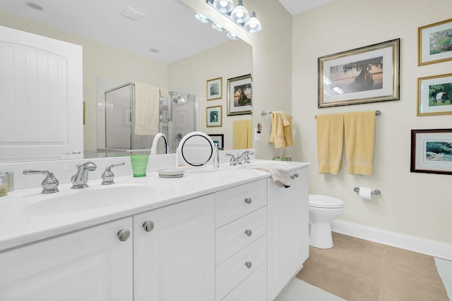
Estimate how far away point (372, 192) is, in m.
2.234
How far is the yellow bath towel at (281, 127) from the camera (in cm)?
226.0
